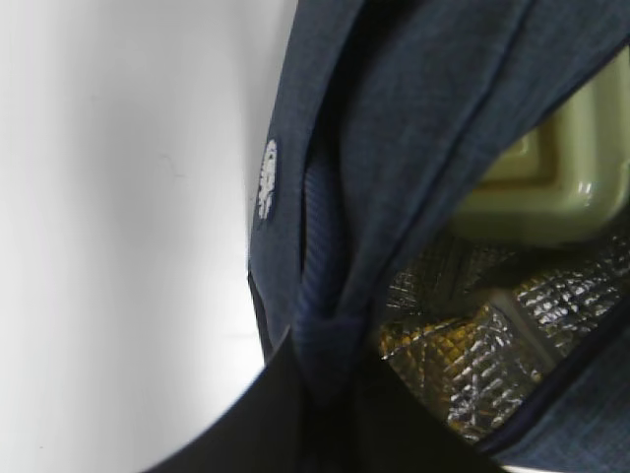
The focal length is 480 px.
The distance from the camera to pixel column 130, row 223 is 9.4 in.
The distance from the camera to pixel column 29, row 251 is 9.5 in.
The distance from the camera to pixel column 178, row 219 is 9.3 in.
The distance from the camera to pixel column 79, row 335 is 9.6 in.
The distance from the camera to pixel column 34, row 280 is 9.5 in.
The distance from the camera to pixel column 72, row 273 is 9.5 in.
